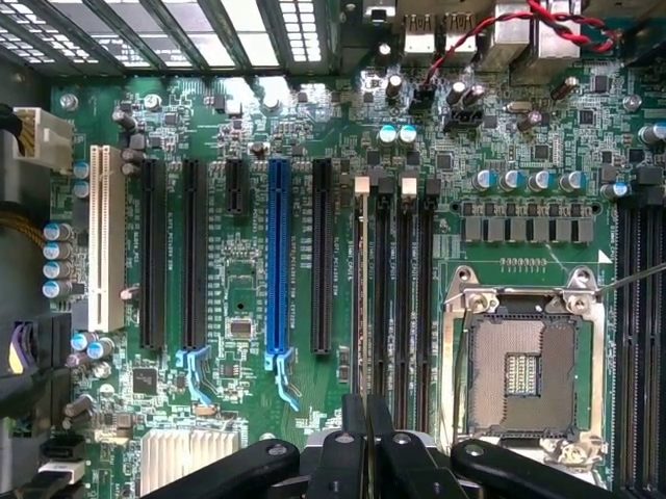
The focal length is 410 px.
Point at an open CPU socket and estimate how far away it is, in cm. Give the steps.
Location: (520, 374)
Endpoints: (440, 373), (604, 373)
Size in the image = 604 − 440 = 164 px
Physical size ≈ 7.7 cm
Depth = focal length × physical size ÷ size in the image = 410 × 7.7 ÷ 164 = 19.2 cm
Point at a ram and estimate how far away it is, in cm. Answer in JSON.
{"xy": [361, 291], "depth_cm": 19.3}
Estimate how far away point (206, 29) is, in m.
0.161
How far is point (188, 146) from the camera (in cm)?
20.0
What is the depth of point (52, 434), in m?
0.200
